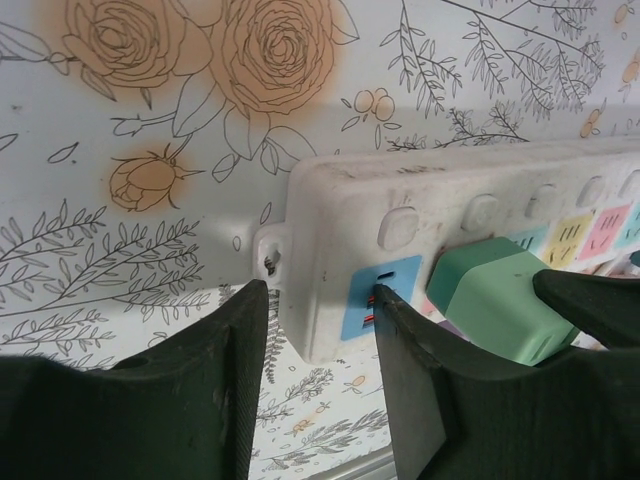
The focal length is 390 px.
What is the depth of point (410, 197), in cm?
13.1
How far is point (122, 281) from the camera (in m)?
0.129
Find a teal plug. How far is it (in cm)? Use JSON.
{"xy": [481, 285], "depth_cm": 14.1}
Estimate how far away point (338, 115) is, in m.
0.139
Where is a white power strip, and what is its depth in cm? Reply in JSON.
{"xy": [370, 220], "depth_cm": 12.7}
